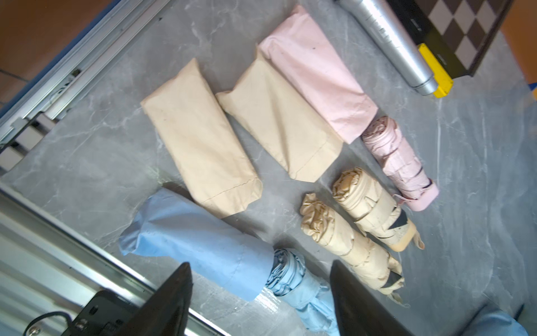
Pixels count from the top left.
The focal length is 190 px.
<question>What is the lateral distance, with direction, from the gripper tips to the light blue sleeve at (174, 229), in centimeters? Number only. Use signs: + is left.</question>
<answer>9.3</answer>
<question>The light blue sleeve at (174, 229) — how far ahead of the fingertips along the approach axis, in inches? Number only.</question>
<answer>3.4</answer>
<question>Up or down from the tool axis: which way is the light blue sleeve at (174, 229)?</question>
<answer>down</answer>
